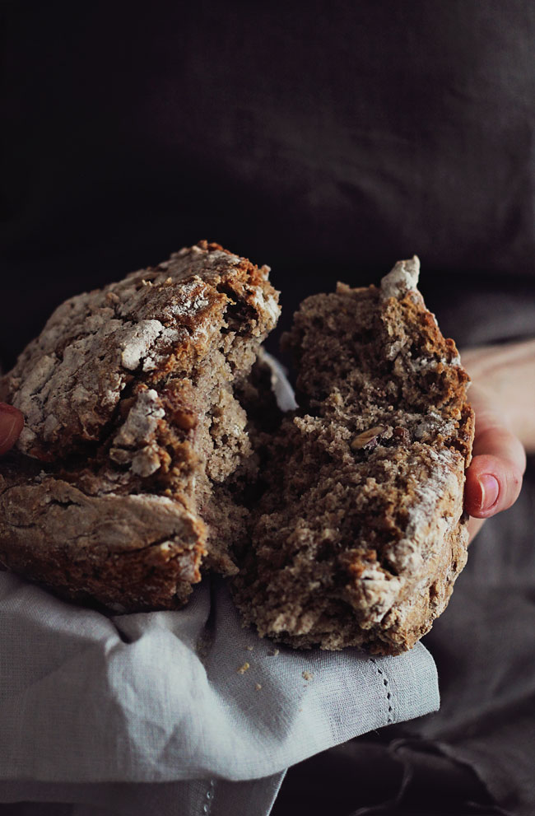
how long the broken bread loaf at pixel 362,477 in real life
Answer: 17.0 cm
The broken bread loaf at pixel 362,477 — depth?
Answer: 38.8 cm
